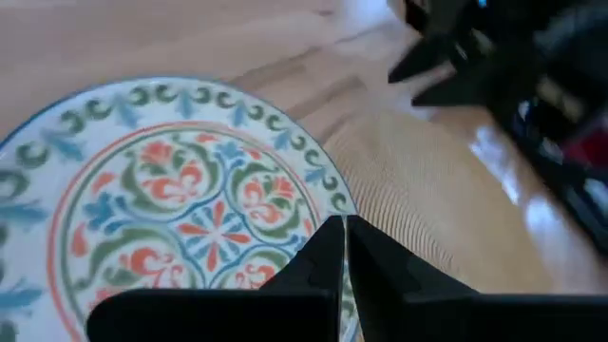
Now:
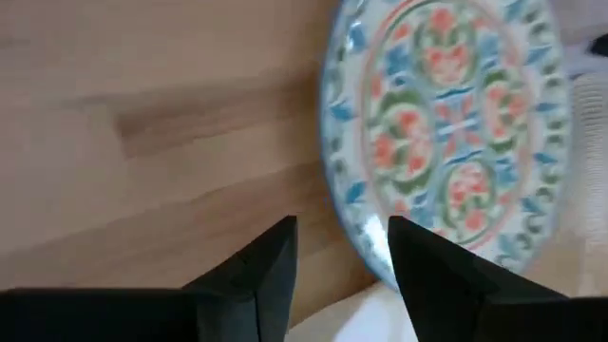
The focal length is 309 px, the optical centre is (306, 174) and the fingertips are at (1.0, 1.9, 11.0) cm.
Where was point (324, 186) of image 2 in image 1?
out of view
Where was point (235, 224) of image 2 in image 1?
out of view
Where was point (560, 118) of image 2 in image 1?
[332, 178]
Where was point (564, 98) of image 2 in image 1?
[326, 161]
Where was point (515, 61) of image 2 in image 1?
[263, 150]
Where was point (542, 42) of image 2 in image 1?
[280, 128]
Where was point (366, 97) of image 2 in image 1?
[57, 266]
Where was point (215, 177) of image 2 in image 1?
out of view
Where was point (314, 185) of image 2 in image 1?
out of view
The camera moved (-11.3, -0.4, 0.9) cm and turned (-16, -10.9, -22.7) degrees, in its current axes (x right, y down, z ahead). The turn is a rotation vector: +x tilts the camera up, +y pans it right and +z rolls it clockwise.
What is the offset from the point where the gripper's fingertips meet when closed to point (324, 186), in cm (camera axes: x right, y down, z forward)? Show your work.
Same point in image 1: out of view, so can't triangulate
Depth by eye ≈ 15.0 cm
Right of the camera = (x - centre x) · depth / focal length = (324 - 306) · 15.0 / 309 = 0.9 cm
Down from the camera = (y - centre y) · depth / focal length = (186 - 174) · 15.0 / 309 = 0.6 cm
Offset = (right, down, depth) - fingertips = (0.9, 0.6, 15.0) - (1.0, 1.9, 11.0) = (-0.1, -1.3, 4.0) cm
Would closing now pinch that exact spot? no
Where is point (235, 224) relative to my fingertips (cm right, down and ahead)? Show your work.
Same point in image 1: out of view, so can't triangulate
Depth by eye ≈ 13.1 cm
Right of the camera = (x - centre x) · depth / focal length = (235 - 306) · 13.1 / 309 = -3.0 cm
Down from the camera = (y - centre y) · depth / focal length = (224 - 174) · 13.1 / 309 = 2.1 cm
Offset = (right, down, depth) - fingertips = (-3.0, 2.1, 13.1) - (1.0, 1.9, 11.0) = (-4.0, 0.2, 2.1) cm
Would closing now pinch that exact spot? no
